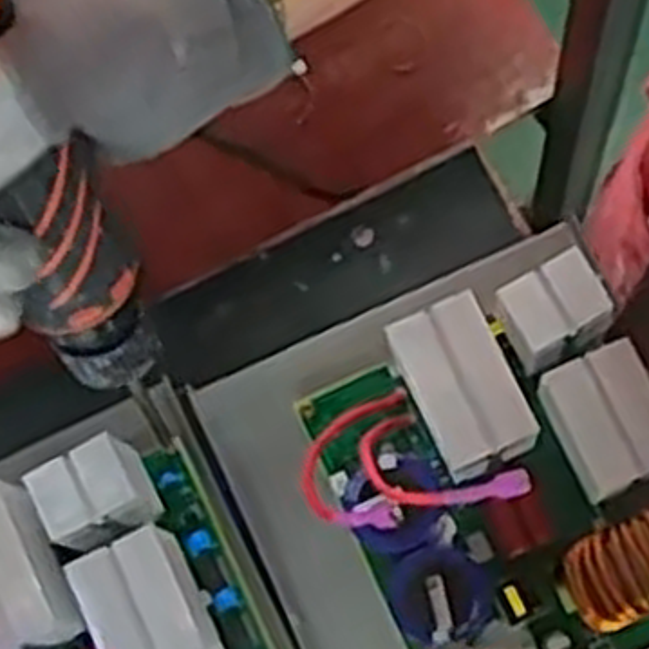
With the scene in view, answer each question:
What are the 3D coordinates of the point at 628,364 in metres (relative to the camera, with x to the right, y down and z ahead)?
(0.103, 0.013, 0.452)

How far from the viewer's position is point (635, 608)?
448 millimetres

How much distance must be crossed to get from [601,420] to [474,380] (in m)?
0.045

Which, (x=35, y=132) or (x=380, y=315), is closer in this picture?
(x=35, y=132)

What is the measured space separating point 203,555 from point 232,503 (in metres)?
0.027

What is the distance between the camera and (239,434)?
535mm

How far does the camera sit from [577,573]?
464 millimetres

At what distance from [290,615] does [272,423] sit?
0.076 m

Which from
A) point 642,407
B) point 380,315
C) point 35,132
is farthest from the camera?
point 380,315

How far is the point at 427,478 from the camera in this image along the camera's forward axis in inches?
18.57

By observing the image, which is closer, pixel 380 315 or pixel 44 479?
pixel 44 479

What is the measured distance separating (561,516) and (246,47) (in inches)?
8.68

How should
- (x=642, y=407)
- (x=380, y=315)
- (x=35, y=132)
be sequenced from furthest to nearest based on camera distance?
1. (x=380, y=315)
2. (x=642, y=407)
3. (x=35, y=132)

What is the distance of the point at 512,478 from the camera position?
0.437 m

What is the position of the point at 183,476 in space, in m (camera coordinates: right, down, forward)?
(-0.053, 0.058, 0.518)

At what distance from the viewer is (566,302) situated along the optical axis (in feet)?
1.497

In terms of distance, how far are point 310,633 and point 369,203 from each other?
8.84 inches

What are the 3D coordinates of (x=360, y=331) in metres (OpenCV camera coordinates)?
(0.015, 0.003, 0.545)

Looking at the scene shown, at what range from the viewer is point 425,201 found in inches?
25.05

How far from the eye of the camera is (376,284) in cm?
63.4

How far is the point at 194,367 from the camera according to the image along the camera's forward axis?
0.621 metres

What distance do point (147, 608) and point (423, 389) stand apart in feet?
0.383
